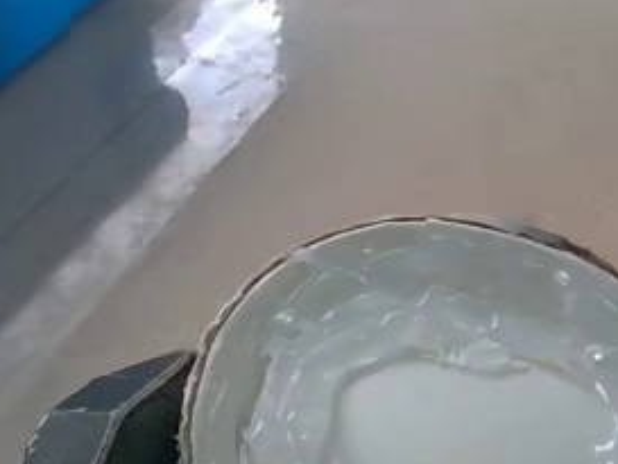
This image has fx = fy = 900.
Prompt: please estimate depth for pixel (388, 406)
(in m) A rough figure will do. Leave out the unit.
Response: 0.09

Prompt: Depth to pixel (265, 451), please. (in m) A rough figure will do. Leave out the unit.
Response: 0.08

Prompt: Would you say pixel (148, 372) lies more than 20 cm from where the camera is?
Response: No.

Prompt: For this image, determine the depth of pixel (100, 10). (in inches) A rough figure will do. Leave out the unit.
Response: 13

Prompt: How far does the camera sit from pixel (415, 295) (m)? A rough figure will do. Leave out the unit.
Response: 0.10

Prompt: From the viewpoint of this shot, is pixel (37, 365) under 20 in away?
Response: Yes.

